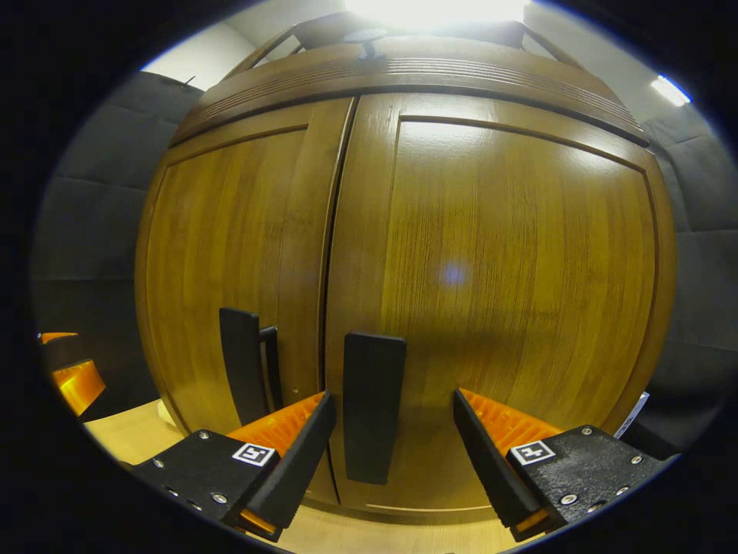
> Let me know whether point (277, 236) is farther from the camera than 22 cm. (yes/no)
no
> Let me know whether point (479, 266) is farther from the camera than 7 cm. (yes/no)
yes
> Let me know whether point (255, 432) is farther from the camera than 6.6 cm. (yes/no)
yes
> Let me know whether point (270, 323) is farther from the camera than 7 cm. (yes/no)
yes
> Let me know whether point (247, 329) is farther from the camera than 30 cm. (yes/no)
no
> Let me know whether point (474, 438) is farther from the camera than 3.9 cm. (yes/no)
yes
